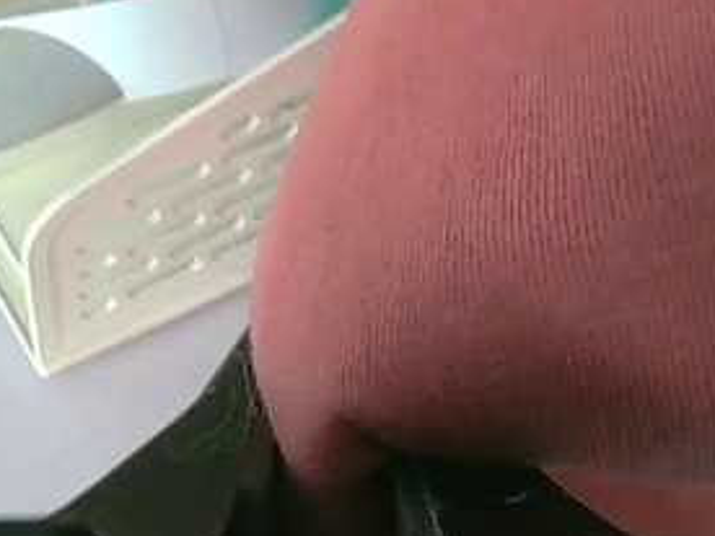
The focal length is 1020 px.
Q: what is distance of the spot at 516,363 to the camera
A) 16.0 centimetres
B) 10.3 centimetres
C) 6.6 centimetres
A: B
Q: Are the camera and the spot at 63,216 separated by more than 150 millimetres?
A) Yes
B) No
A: A
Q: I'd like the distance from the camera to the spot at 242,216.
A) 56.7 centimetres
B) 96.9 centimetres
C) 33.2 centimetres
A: C
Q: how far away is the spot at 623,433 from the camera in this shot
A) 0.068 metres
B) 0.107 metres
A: B
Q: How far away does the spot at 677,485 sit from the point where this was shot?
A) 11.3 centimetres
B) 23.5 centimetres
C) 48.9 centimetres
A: A
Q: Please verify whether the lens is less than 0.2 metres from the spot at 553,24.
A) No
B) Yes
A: B
